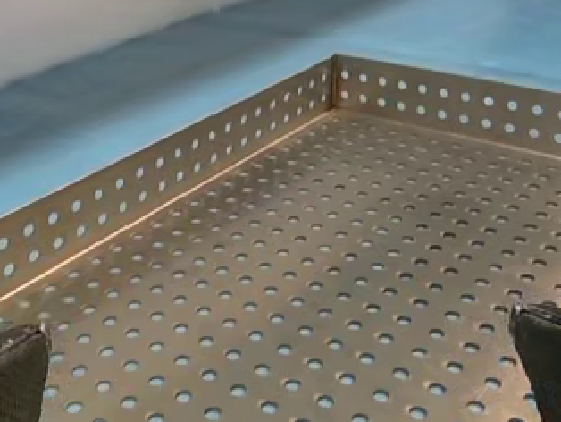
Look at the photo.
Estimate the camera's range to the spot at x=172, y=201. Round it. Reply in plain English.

It's roughly 16 inches from the lens.

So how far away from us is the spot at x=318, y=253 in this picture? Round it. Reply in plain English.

14 inches, roughly.

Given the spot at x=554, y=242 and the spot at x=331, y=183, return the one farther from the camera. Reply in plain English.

Farther: the spot at x=331, y=183

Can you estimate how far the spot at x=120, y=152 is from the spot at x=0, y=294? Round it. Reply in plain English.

Straight line: 6 inches.

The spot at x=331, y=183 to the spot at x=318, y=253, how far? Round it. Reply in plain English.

approx 3 inches

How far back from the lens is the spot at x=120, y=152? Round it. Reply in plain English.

Around 18 inches.

